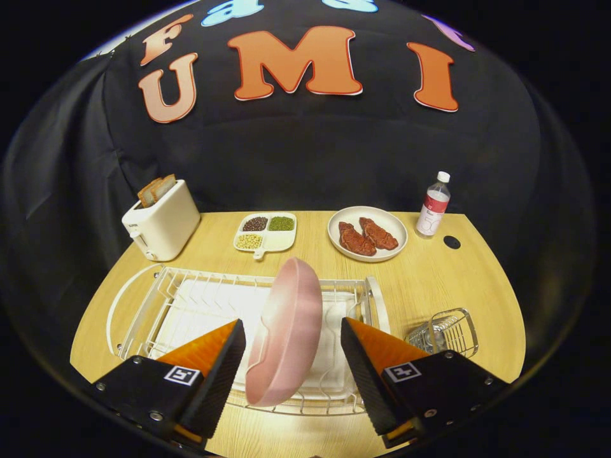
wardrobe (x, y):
not in frame
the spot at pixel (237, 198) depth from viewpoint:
0.667 metres
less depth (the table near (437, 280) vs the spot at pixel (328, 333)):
the spot at pixel (328, 333)
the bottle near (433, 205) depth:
0.426 metres
